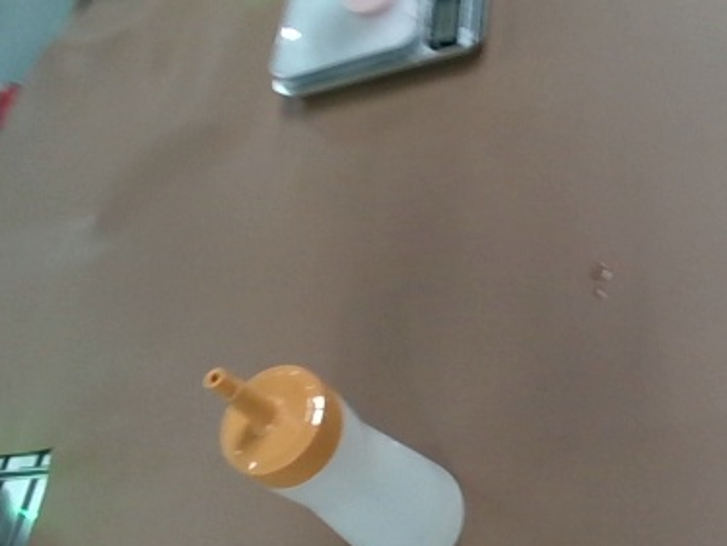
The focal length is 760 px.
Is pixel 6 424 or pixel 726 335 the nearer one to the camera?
pixel 726 335

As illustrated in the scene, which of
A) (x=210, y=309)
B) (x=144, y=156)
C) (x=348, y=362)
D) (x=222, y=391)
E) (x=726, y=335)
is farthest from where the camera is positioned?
(x=144, y=156)

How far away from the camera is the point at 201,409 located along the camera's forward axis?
58.0 centimetres

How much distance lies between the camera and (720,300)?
433 mm

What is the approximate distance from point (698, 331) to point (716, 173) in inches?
4.74

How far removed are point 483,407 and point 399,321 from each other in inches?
3.89

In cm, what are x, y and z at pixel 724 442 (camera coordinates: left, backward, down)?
(-19.7, -38.6, 9.2)

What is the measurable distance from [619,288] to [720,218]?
0.08 m

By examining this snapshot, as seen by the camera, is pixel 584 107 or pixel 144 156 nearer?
pixel 584 107

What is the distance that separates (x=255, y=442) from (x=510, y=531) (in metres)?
0.17

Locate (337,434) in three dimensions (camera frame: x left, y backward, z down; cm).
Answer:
(1.1, -32.7, 7.1)

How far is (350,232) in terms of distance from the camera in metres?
0.61

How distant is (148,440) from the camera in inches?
23.09

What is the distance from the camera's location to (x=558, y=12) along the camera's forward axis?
64.4 centimetres

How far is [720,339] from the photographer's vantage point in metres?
0.42

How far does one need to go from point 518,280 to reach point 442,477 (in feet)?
0.50

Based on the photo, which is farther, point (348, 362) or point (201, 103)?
point (201, 103)

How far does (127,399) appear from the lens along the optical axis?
623 millimetres

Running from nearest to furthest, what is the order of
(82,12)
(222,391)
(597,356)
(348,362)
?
(222,391) → (597,356) → (348,362) → (82,12)

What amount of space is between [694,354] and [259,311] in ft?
1.09

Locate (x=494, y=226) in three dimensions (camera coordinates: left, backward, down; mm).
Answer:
(-96, -545, -34)

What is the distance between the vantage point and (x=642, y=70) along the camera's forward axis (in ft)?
1.85

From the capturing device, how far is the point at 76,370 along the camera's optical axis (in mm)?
671
